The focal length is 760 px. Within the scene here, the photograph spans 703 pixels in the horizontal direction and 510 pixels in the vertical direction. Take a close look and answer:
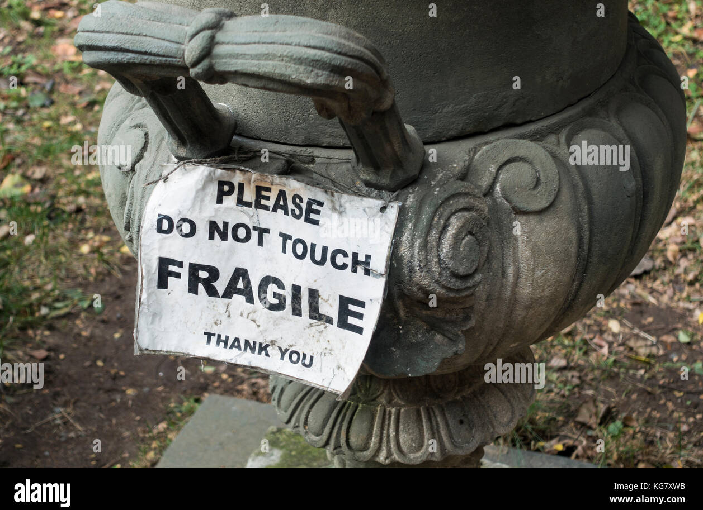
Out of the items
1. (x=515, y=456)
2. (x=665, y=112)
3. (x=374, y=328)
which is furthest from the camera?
(x=515, y=456)

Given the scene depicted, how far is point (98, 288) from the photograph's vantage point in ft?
8.81

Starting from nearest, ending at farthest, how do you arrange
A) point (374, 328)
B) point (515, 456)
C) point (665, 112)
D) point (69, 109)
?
point (374, 328)
point (665, 112)
point (515, 456)
point (69, 109)

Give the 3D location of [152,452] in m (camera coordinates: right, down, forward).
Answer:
(-0.56, 0.56, 2.14)

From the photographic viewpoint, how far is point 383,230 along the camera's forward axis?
3.33 feet

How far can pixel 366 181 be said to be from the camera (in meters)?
1.05

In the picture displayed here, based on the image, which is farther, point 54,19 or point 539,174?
point 54,19

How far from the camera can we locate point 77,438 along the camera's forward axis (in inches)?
87.6

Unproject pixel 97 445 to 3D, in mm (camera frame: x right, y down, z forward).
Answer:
(-723, 542, 2145)

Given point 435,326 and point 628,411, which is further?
point 628,411

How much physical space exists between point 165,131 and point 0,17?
3.06 m

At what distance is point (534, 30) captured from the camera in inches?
42.9

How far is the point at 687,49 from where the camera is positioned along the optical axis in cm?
309

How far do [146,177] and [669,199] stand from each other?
2.84 ft

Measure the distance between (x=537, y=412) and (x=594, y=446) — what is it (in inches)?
6.8

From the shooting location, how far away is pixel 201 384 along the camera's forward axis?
2.36 m

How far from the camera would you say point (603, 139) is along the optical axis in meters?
1.15

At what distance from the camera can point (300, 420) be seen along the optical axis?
1556 millimetres

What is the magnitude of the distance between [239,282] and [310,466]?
0.93 metres

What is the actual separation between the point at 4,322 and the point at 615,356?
77.5 inches

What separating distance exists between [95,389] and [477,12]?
1.80m
